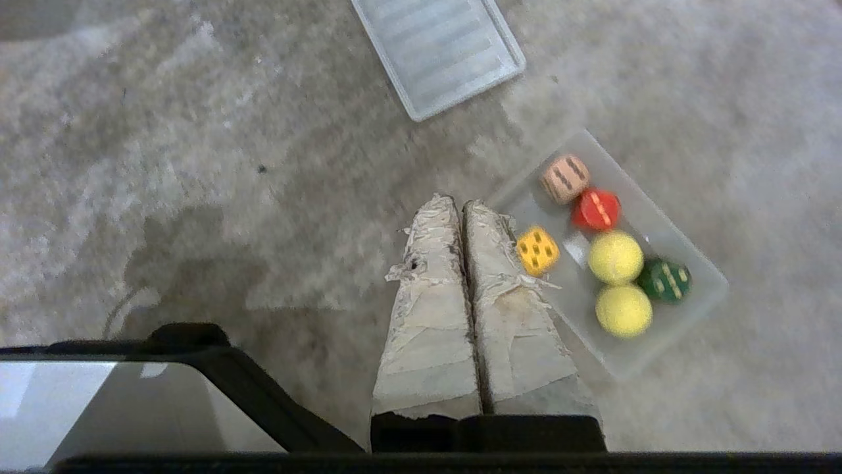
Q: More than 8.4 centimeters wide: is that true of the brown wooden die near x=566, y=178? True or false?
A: false
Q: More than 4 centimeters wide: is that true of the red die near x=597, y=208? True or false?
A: true
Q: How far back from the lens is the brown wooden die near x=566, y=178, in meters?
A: The camera is separated from the brown wooden die near x=566, y=178 by 0.534 meters.
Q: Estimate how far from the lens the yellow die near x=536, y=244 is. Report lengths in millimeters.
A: From the lens, the yellow die near x=536, y=244 is about 528 millimeters away.
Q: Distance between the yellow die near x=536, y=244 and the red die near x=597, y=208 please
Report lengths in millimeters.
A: Taking depth into account, the yellow die near x=536, y=244 and the red die near x=597, y=208 are 89 millimeters apart.
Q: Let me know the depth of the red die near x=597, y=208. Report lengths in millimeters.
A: The estimated depth of the red die near x=597, y=208 from the camera is 528 millimeters.
